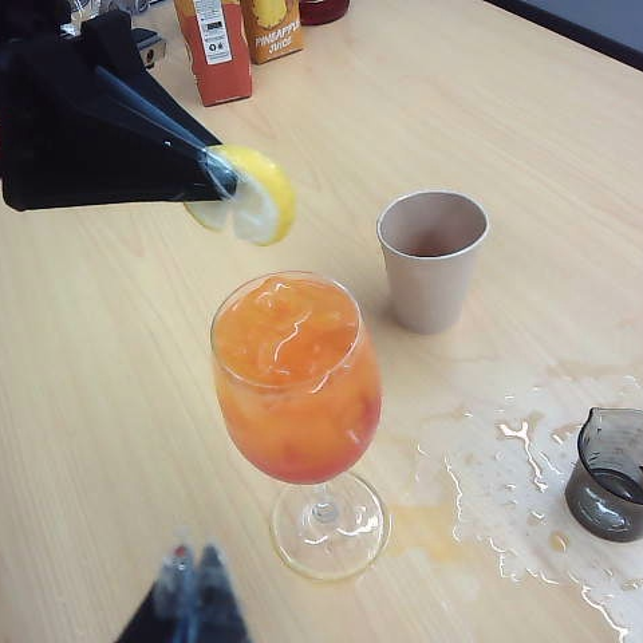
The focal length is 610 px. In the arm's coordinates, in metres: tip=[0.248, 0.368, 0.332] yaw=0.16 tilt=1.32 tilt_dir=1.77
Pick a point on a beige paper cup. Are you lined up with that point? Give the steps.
Beige paper cup: pixel (430, 233)
Going straight down, the gripper lands: below the picture
Gap right in the picture ≈ 0.107 m
Gap up in the picture ≈ 0.342 m
Picture right, in the arm's axes = (cos(yaw), sin(yaw)) = (cos(0.16), sin(0.16)) = (0.987, 0.159)
Picture up, in the arm's axes = (-sin(yaw), cos(yaw)) = (-0.159, 0.987)
Move = gap right × picture right + gap up × picture up = 0.107 × (0.987, 0.159) + 0.342 × (-0.159, 0.987) = (0.051, 0.355) m
Goal = tip + move = (0.248, 0.368) + (0.051, 0.355) = (0.299, 0.723) m
Distance to move = √(0.051² + 0.355²) = 0.359 m
Lined up (within 0.02 m)? 0.359 ≥ 0.02, so no
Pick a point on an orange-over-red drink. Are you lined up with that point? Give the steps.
Orange-over-red drink: pixel (296, 371)
Going straight down, the gripper lands: below the picture
Gap right in the picture ≈ 0.009 m
Gap up in the picture ≈ 0.115 m
Picture right, in the arm's axes = (cos(yaw), sin(yaw)) = (cos(0.16), sin(0.16)) = (0.987, 0.159)
Picture up, in the arm's axes = (-sin(yaw), cos(yaw)) = (-0.159, 0.987)
Move = gap right × picture right + gap up × picture up = 0.009 × (0.987, 0.159) + 0.115 × (-0.159, 0.987) = (-0.009, 0.115) m
Goal = tip + move = (0.248, 0.368) + (-0.009, 0.115) = (0.239, 0.483) m
Distance to move = √((-0.009)² + 0.115²) = 0.115 m
Lined up (within 0.02 m)? 0.115 ≥ 0.02, so no
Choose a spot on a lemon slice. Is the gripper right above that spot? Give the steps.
Lemon slice: pixel (261, 208)
Going straight down, the gripper lands: below the picture
Gap right in the picture ≈ 0.002 m
Gap up in the picture ≈ 0.149 m
Picture right, in the arm's axes = (cos(yaw), sin(yaw)) = (cos(0.16), sin(0.16)) = (0.987, 0.159)
Picture up, in the arm's axes = (-sin(yaw), cos(yaw)) = (-0.159, 0.987)
Move = gap right × picture right + gap up × picture up = 0.002 × (0.987, 0.159) + 0.149 × (-0.159, 0.987) = (-0.022, 0.147) m
Goal = tip + move = (0.248, 0.368) + (-0.022, 0.147) = (0.226, 0.515) m
Distance to move = √((-0.022)² + 0.147²) = 0.149 m
Lined up (within 0.02 m)? 0.149 ≥ 0.02, so no
